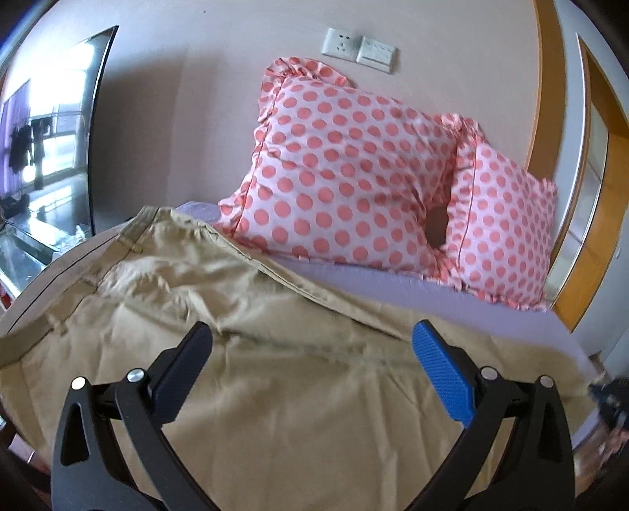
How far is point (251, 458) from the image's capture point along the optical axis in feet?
0.411

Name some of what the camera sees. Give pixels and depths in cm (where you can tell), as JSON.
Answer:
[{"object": "lavender sheet", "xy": [393, 283], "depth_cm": 42.1}, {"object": "window", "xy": [57, 155]}]

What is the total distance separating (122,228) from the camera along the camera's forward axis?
299 mm

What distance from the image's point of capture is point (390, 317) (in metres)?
0.306

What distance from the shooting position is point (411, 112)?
1.422ft

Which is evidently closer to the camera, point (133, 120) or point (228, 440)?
point (228, 440)

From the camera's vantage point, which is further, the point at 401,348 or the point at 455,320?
the point at 455,320

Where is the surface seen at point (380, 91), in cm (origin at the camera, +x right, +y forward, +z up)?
(16.4, 47.1, 40.1)

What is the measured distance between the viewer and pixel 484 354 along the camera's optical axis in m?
0.265

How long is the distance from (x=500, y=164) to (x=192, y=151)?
0.796m

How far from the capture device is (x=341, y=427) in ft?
0.550

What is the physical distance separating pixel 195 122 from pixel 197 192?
7.69 inches

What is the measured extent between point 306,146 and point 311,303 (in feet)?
0.990

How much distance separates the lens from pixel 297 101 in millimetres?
425

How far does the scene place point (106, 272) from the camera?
0.746 ft

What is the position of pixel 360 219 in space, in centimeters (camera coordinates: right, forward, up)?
(8.4, 42.5, 6.6)

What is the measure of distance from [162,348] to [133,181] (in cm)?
65.5

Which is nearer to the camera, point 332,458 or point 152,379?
point 152,379
